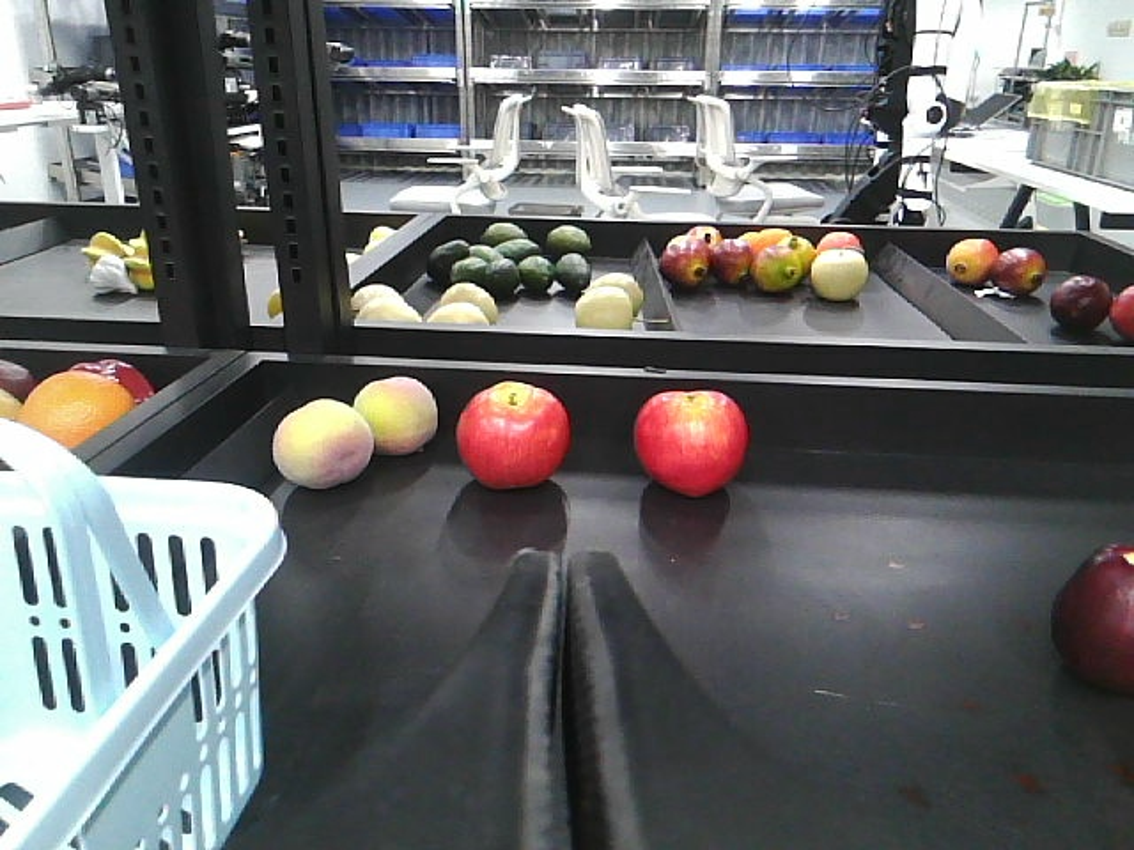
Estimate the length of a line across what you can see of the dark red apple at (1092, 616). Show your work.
Physical size ≈ 7.5 cm
Endpoints: (1092, 553), (1092, 682)
Size in pixels = 682 - 553 = 129 px
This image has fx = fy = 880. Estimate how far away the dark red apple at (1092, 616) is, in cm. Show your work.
Distance = focal length · physical size / size in pixels = 880 · 7.5 / 129 = 51.2 cm
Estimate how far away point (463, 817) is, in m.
0.061
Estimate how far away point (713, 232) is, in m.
1.496
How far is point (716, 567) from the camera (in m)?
0.652
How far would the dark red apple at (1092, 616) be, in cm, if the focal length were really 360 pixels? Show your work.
Distance = focal length · physical size / size in pixels = 360 · 7.5 / 129 = 20.9 cm
